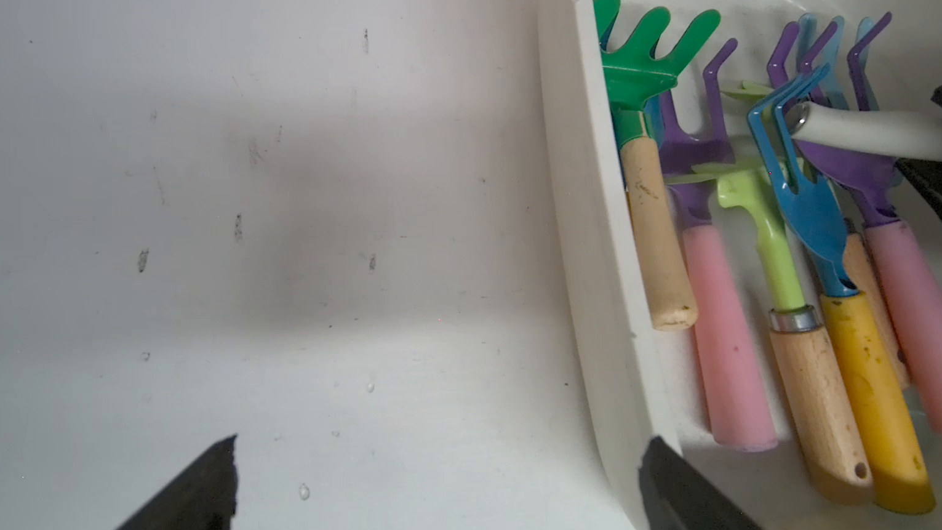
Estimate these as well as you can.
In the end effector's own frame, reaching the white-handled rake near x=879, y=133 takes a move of 22.2cm right, 3.1cm up and 14.3cm forward.
